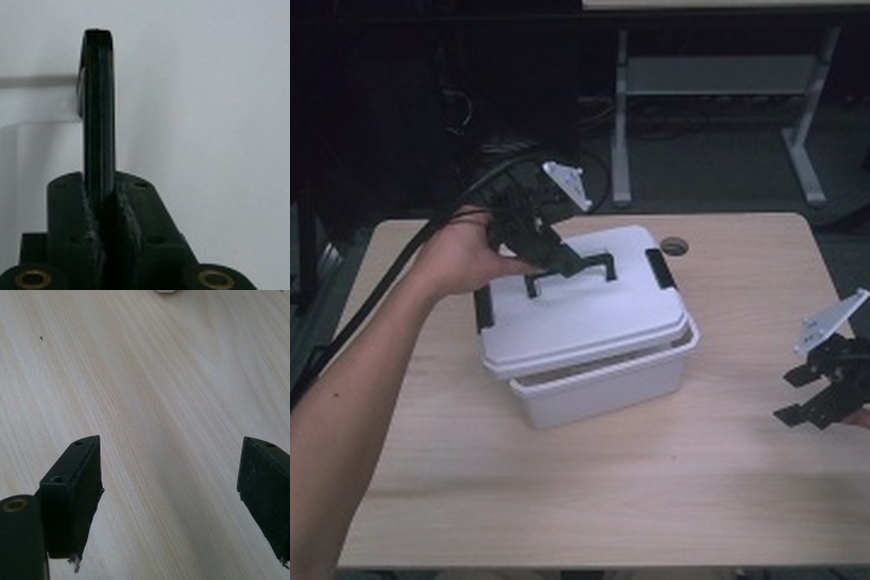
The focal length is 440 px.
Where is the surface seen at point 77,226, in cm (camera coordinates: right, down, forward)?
(-1.3, 1.5, 8.1)

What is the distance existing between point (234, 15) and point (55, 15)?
0.184 ft

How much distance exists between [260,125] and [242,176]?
16 mm

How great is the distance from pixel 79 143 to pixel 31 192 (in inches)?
0.83

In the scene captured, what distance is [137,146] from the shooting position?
13.5cm

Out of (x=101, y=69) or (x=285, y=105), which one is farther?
(x=285, y=105)

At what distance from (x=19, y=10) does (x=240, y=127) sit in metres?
0.080

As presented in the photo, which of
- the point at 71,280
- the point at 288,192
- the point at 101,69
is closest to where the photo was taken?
the point at 71,280

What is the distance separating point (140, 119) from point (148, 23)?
3.2 cm

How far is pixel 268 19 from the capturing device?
0.475 feet

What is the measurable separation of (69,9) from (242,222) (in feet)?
0.281

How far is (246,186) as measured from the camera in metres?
0.130

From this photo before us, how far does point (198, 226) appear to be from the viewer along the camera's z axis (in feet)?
0.415

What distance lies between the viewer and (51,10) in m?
0.145

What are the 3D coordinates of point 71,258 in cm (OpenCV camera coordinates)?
(-1.3, 2.0, 7.5)

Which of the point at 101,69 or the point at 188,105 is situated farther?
the point at 188,105

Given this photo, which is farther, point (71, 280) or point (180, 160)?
point (180, 160)

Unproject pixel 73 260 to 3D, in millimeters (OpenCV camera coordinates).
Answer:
(-13, 20, 75)

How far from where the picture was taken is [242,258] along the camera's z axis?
12.4 cm

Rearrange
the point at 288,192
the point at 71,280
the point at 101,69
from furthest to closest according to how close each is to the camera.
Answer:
1. the point at 288,192
2. the point at 101,69
3. the point at 71,280

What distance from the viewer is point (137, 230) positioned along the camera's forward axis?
8.1 cm

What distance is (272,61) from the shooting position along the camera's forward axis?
141 millimetres

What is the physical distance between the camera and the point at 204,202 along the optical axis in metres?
0.129
